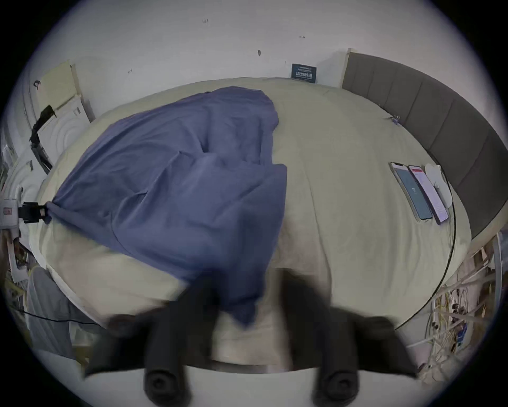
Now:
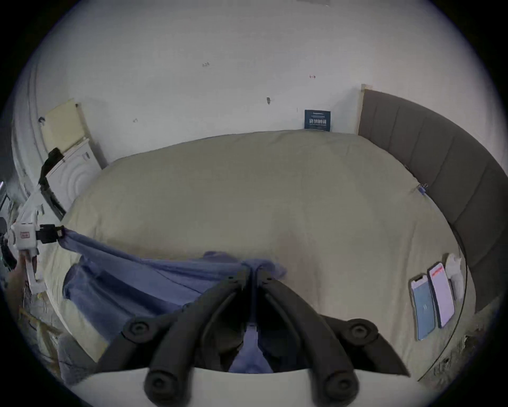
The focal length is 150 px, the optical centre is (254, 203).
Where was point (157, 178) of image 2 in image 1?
[152, 105]
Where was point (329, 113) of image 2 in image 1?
[315, 68]
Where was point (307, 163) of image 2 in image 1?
[289, 90]
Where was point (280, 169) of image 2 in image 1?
[265, 90]
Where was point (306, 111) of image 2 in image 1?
[294, 65]
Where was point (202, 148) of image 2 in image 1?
[195, 86]
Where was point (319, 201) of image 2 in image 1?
[297, 103]
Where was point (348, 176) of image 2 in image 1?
[324, 99]
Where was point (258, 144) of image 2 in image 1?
[247, 81]
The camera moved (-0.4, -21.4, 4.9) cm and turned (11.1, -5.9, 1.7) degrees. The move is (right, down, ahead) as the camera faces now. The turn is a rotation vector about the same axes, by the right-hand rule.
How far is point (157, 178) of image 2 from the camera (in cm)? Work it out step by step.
In image 1: (152, 105)
Lens distortion: too large to triangulate
Estimated depth ≈ 52.9 cm
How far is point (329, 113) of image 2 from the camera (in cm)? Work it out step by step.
In image 1: (315, 68)
Lens distortion: too large to triangulate
Estimated depth ≈ 75.8 cm
